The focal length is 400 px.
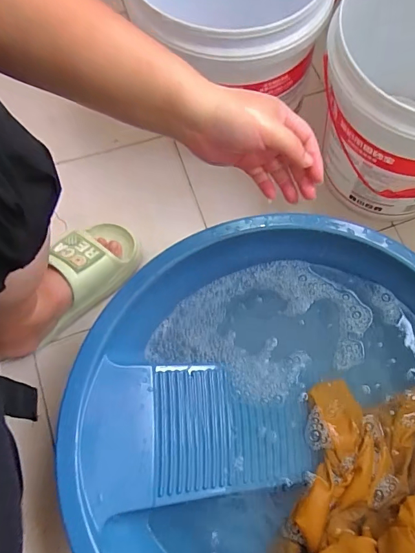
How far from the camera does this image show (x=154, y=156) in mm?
753

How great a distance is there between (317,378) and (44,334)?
0.389 meters

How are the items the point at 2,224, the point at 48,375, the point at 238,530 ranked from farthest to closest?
the point at 48,375, the point at 238,530, the point at 2,224

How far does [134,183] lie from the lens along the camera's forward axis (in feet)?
2.341

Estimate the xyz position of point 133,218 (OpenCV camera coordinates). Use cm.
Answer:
(-10.8, -9.2, 70.2)

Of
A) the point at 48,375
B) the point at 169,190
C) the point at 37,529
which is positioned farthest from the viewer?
the point at 169,190

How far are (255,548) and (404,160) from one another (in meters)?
0.525

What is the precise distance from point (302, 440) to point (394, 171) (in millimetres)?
374

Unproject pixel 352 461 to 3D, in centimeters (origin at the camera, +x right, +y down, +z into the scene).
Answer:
(17.7, 22.4, 43.3)

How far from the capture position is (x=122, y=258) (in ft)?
2.128

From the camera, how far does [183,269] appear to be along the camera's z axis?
20.05 inches

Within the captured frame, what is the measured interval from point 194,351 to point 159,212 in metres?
0.269

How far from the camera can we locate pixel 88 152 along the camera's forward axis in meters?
0.751

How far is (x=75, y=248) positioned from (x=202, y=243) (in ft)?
0.711

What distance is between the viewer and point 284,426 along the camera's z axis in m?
0.467

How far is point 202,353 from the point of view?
1.679ft

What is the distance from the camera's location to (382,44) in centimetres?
60.4

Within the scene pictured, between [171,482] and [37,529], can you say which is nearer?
[171,482]

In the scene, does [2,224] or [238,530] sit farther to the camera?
[238,530]

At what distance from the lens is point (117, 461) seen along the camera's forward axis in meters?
0.444

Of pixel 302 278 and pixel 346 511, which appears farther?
pixel 302 278

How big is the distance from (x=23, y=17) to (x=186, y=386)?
370 mm

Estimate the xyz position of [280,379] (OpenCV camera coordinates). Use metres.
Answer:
(0.099, 0.133, 0.483)
